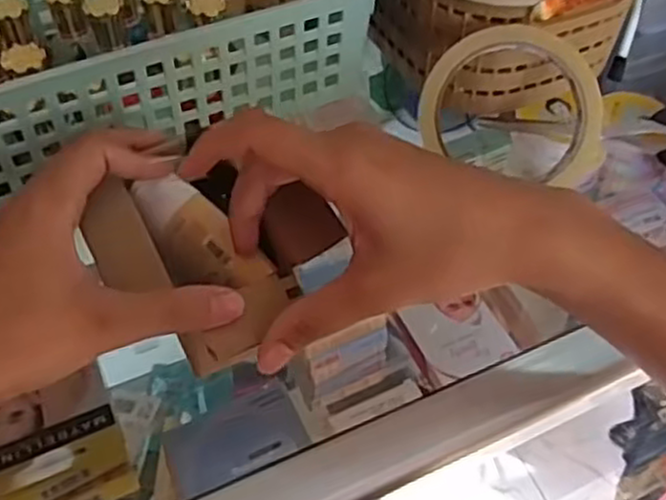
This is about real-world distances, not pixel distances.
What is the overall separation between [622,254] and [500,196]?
52 millimetres

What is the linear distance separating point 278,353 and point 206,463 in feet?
0.541

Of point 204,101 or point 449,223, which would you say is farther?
point 204,101

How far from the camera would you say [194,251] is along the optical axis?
13.75 inches

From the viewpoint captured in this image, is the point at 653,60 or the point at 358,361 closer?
the point at 358,361

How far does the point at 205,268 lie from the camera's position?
1.139ft

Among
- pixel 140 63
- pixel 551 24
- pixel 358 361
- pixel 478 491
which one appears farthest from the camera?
pixel 478 491

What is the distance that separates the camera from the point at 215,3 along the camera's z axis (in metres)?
0.428

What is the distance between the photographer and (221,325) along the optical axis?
0.303 metres

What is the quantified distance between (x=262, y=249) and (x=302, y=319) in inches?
2.20

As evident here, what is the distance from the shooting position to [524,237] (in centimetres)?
28.6

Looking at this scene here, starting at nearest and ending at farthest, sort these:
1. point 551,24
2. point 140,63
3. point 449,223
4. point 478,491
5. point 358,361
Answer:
1. point 449,223
2. point 140,63
3. point 551,24
4. point 358,361
5. point 478,491

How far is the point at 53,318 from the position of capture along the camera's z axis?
292 mm

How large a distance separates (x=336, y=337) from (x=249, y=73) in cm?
20.2

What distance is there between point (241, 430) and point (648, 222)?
0.398m

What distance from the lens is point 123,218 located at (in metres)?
0.345

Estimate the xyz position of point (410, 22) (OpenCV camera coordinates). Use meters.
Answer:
(0.046, -0.136, 0.442)

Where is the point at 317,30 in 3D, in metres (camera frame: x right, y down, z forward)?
(-0.009, -0.123, 0.414)

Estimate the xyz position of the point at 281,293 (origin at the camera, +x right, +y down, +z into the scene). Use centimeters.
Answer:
(-2.2, 1.8, 31.7)

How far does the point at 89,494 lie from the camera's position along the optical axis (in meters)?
0.523

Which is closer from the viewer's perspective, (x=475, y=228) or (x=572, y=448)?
(x=475, y=228)

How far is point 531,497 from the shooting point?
1.328m
